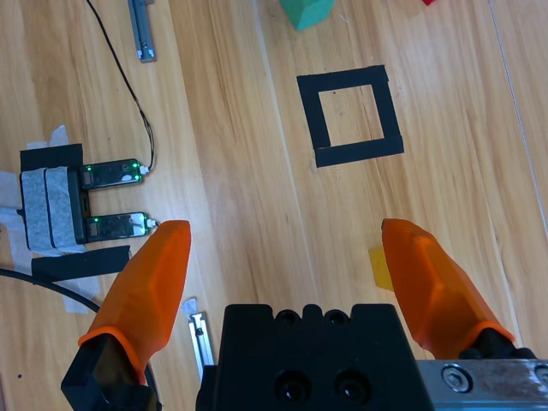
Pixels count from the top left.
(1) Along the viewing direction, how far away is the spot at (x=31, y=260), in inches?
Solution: 12.4in.
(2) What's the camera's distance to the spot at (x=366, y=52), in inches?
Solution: 14.7in.
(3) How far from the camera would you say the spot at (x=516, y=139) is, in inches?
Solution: 15.4in.
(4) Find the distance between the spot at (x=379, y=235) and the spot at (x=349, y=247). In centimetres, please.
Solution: 3.7cm.
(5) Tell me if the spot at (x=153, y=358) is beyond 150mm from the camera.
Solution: Yes.
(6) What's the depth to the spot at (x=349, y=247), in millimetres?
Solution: 356mm.
